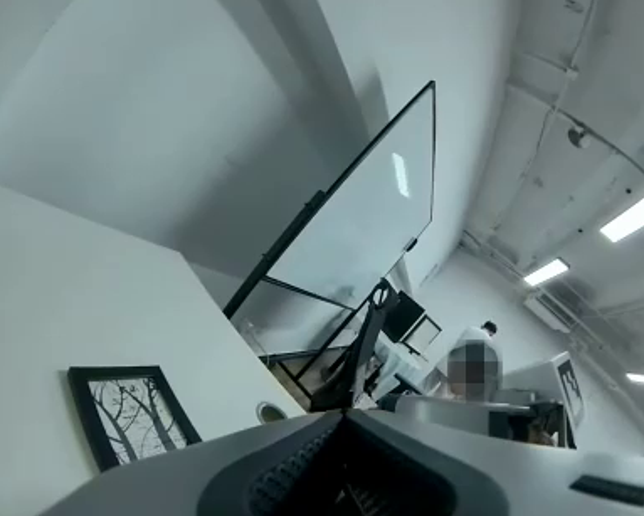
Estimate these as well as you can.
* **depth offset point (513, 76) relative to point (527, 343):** -2.21 m
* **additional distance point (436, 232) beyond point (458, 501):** 2.87 m
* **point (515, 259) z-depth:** 3.94 m
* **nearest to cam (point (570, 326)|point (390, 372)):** point (390, 372)
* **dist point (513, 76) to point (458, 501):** 2.65 m
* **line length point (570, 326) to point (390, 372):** 4.06 m
